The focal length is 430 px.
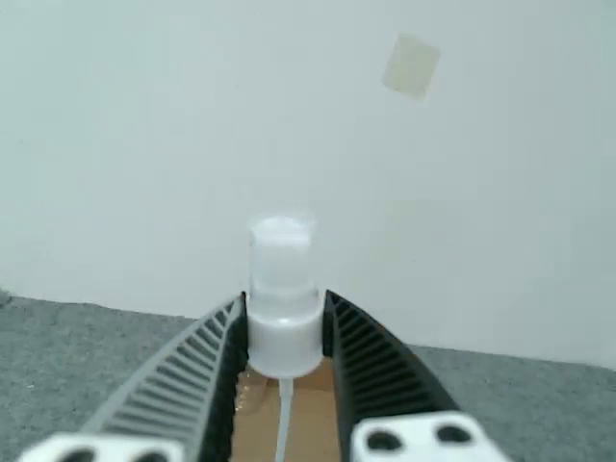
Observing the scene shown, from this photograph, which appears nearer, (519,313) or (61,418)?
(61,418)

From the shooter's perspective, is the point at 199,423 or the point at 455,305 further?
the point at 455,305

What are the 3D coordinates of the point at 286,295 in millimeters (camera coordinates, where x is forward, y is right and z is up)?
(119, -6, -17)

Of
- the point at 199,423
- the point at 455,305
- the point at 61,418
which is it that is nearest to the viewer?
the point at 199,423

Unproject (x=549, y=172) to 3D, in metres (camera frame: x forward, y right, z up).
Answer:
(0.588, 0.327, 0.080)

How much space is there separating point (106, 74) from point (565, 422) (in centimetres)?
69.7

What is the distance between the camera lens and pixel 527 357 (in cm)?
71.3

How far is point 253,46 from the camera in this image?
1.510 feet

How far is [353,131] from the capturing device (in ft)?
1.692

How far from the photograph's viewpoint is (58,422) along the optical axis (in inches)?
14.48

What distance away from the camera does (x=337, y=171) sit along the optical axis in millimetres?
532

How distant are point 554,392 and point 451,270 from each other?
238mm

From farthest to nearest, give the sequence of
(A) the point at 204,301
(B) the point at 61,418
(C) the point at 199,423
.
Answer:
(A) the point at 204,301
(B) the point at 61,418
(C) the point at 199,423

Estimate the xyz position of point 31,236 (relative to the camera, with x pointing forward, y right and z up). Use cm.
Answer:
(49.0, -31.0, -0.4)

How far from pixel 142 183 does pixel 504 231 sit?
1.582ft

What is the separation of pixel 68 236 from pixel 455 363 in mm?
542

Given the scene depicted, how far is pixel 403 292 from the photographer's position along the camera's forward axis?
2.030 feet

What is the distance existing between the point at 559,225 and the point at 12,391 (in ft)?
2.249

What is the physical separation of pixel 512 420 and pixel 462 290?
0.585 ft

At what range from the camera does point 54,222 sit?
1.609 ft

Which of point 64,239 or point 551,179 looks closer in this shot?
point 64,239

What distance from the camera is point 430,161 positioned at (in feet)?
1.802

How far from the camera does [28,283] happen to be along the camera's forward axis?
507 mm
